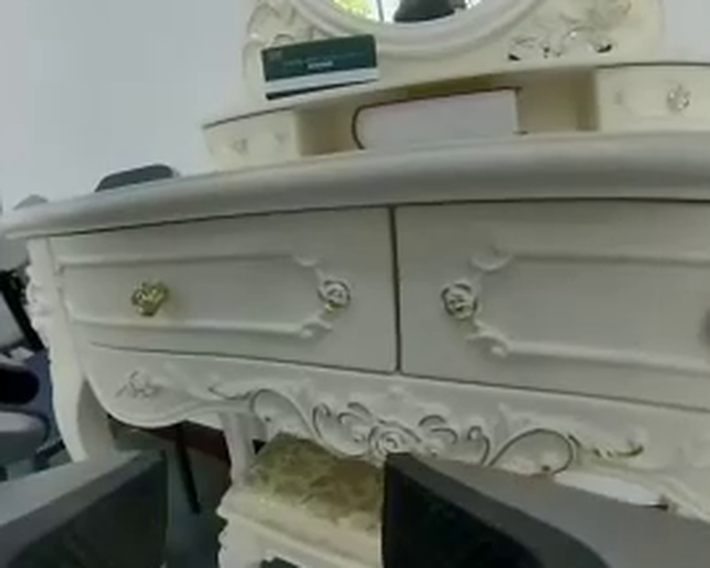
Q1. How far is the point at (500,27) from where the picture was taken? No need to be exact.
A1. Close to 47cm.

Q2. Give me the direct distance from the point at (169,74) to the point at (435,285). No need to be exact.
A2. Straight line: 69cm.

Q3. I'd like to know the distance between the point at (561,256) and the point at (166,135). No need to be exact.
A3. Around 74cm.

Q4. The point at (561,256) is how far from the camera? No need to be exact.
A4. It's about 22cm away.

